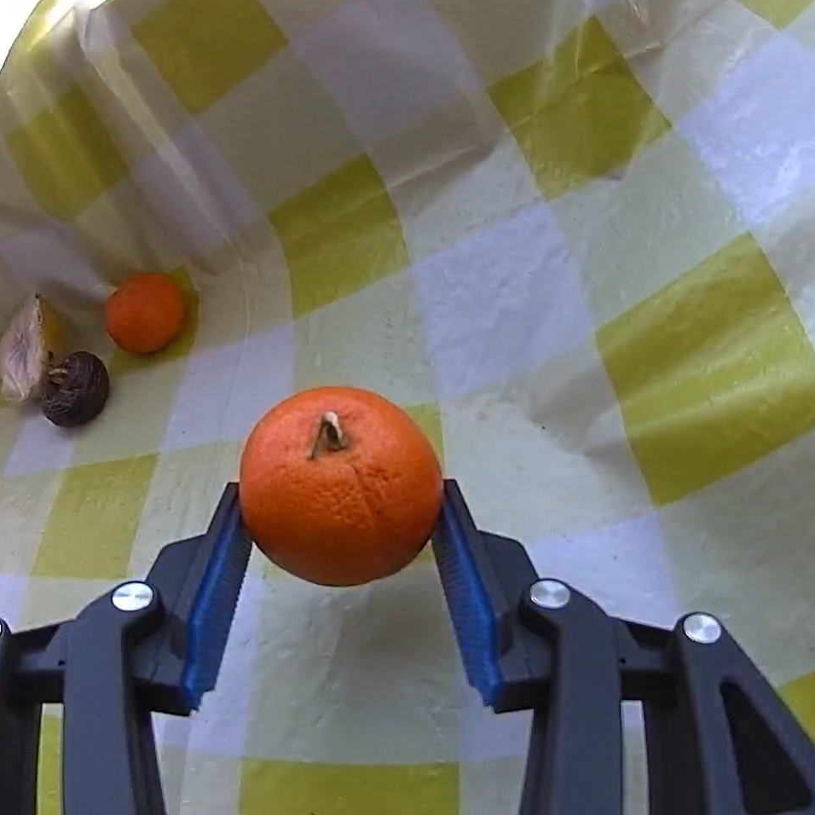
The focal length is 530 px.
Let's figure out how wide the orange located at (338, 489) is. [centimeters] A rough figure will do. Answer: About 4 centimeters, judging by the image.
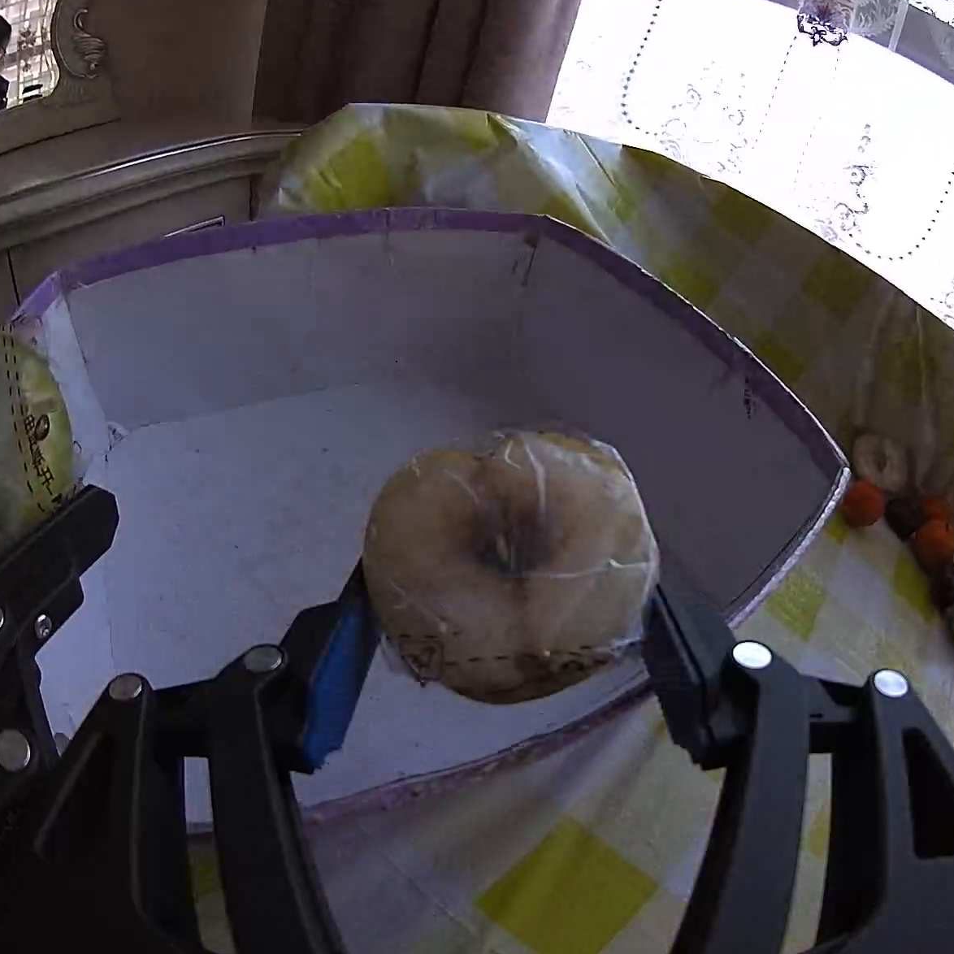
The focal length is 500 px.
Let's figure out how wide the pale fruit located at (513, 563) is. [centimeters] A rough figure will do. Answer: About 6 centimeters, judging by the image.
